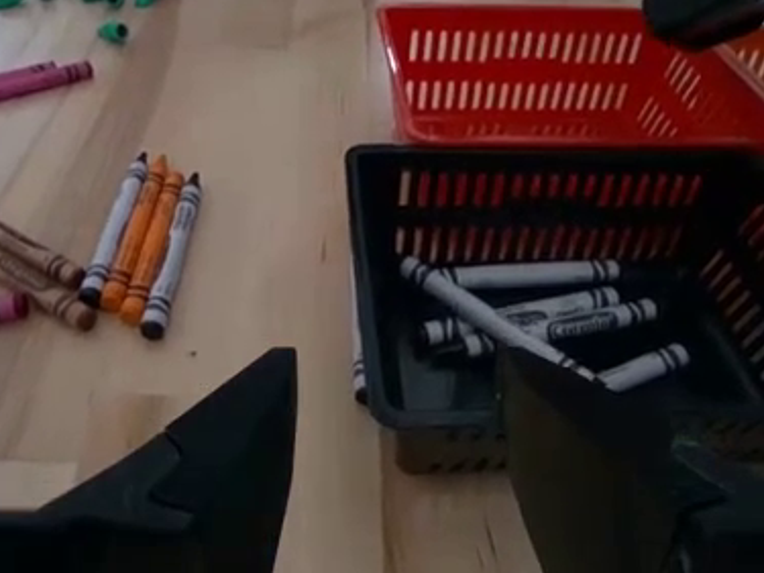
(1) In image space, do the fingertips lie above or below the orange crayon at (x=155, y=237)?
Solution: below
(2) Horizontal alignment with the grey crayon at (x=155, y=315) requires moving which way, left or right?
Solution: left
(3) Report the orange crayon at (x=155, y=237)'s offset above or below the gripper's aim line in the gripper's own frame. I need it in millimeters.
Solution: 24 millimeters down
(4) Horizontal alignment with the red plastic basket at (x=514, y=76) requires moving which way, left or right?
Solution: right
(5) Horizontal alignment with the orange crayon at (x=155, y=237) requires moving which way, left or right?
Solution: left
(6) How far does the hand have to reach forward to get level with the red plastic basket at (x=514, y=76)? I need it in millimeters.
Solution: 248 millimeters
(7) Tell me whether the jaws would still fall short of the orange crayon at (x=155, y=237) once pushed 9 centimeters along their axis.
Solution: yes
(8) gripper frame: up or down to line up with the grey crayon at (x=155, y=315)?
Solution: down
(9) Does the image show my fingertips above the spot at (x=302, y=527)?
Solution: yes
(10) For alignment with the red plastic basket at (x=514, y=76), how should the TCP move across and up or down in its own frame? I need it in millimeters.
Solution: 72 millimeters to the right / 32 millimeters up
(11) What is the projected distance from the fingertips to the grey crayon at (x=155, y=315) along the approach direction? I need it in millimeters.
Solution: 118 millimeters
